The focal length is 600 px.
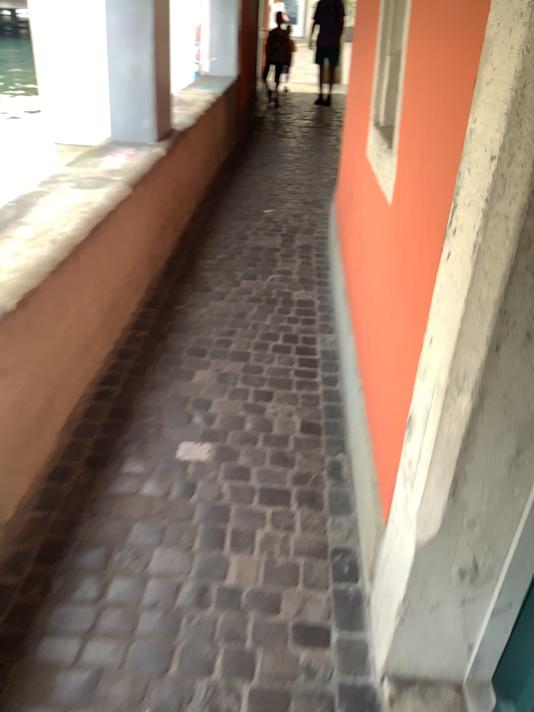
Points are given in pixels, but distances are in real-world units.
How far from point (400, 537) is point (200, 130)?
13.1 feet

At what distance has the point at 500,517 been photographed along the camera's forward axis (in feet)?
3.71

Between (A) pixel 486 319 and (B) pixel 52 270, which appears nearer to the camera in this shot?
(A) pixel 486 319

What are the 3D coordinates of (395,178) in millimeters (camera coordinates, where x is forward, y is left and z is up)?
(1656, -359, 474)

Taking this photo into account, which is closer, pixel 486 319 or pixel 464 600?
pixel 486 319

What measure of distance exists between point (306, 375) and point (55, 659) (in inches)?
56.7

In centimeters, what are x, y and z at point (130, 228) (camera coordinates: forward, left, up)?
(281, 64, 57)

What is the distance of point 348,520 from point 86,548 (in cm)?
77

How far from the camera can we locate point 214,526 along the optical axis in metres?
1.80

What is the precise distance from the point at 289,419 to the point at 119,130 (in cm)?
212

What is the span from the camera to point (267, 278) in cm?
340

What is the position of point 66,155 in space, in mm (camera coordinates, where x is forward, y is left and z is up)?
(3105, 1039, 1004)

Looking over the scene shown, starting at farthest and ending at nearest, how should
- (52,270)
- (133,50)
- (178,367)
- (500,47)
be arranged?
(133,50) > (178,367) > (52,270) > (500,47)

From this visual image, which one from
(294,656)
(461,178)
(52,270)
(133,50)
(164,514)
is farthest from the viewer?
(133,50)

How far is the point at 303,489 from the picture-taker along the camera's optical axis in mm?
1955

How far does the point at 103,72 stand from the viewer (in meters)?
3.25

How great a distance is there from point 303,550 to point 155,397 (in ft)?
3.01

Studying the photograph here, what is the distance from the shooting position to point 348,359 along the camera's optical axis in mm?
2311

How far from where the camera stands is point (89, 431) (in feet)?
7.10

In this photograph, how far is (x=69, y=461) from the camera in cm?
202

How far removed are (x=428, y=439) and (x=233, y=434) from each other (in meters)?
1.16

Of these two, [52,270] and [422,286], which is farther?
[52,270]

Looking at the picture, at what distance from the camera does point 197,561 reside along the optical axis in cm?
168
